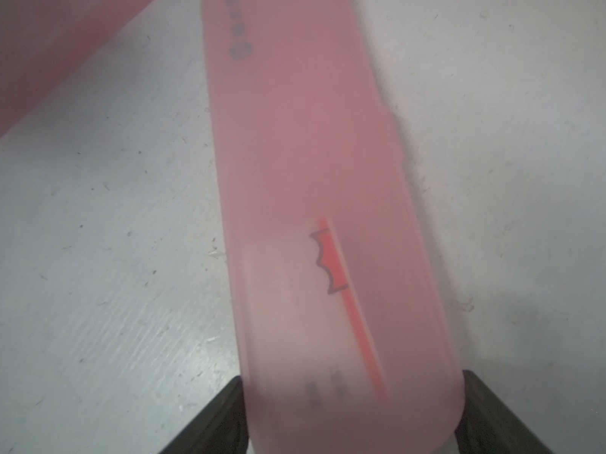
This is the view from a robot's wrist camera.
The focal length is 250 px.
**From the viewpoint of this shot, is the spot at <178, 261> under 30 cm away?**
yes

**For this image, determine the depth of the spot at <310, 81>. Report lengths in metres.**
roughly 0.129 m

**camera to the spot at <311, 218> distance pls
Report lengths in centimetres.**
roughly 11.1 cm

